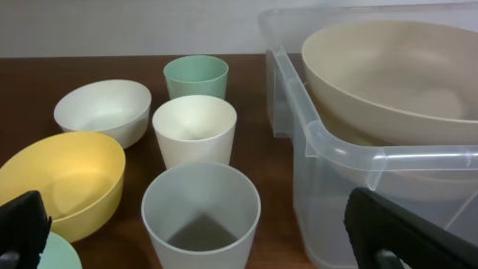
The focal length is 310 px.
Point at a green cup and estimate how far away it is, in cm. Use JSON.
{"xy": [195, 74], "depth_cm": 41.0}
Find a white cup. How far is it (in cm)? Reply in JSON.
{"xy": [193, 120], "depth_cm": 33.1}
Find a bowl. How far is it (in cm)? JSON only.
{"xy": [69, 166], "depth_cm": 34.3}
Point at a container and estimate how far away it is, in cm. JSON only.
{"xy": [467, 212], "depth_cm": 19.8}
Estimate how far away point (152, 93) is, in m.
0.509
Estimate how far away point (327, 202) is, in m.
0.224
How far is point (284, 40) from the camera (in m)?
0.398
